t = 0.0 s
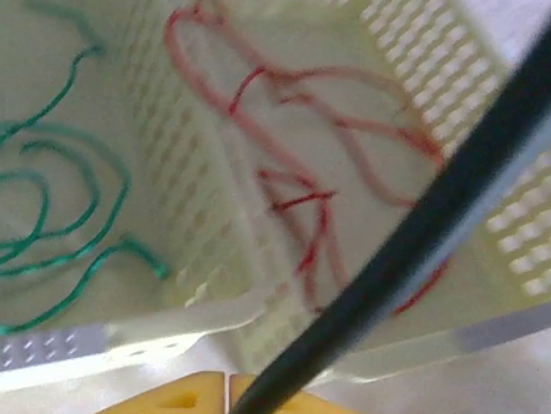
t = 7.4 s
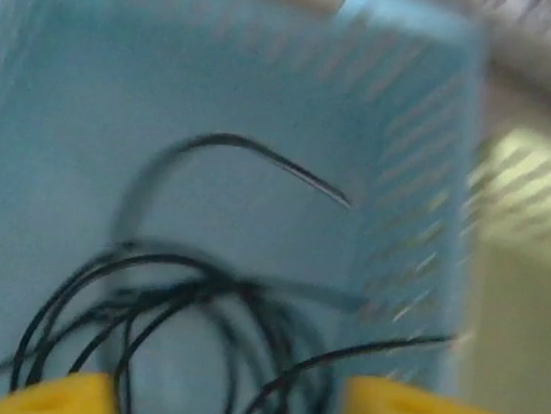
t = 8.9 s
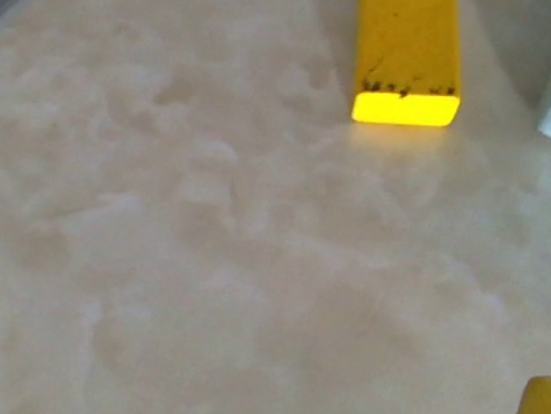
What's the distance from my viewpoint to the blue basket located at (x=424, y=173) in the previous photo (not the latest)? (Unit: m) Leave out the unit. 0.264
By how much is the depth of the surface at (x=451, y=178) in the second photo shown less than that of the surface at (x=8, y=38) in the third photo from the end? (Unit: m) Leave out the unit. 0.084
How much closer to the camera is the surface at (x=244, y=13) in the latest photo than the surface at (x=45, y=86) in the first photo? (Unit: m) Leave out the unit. 0.117
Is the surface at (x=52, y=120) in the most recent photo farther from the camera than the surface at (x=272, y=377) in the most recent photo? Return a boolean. True
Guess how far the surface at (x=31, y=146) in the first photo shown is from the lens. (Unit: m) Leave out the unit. 0.298
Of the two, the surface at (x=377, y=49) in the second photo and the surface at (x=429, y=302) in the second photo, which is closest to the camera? surface at (x=429, y=302) in the second photo
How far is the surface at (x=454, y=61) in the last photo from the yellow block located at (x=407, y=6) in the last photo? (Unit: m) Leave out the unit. 0.025
